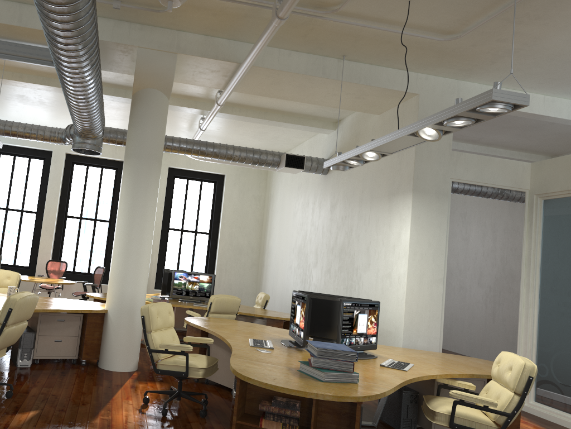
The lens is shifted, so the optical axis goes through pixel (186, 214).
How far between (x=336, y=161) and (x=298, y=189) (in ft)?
16.7

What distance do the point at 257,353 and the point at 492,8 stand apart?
4.30 m

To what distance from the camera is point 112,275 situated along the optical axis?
21.3ft

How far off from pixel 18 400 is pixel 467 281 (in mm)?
11265

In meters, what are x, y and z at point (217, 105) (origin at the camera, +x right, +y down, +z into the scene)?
(0.50, -1.75, 7.94)

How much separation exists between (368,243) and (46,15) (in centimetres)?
581

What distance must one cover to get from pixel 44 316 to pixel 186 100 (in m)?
4.82

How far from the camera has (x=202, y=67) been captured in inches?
268

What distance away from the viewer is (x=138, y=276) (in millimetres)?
6431

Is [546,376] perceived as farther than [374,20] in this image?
Yes

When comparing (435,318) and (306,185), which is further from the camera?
(306,185)

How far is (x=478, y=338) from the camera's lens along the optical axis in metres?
11.5

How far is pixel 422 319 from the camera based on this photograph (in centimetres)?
662

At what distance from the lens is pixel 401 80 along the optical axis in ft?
22.5

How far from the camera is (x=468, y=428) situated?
393cm

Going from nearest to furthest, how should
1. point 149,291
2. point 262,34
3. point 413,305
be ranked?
point 262,34 < point 413,305 < point 149,291

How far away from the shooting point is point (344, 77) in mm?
6730

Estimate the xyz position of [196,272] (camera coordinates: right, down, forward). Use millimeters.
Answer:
(173, 1087, 9224)

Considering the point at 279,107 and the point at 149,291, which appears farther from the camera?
the point at 149,291

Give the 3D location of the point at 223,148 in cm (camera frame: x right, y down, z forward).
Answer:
(69, -123, 931)

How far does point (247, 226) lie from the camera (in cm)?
1350

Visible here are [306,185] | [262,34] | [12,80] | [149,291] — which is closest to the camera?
[262,34]

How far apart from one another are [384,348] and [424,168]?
2607 millimetres
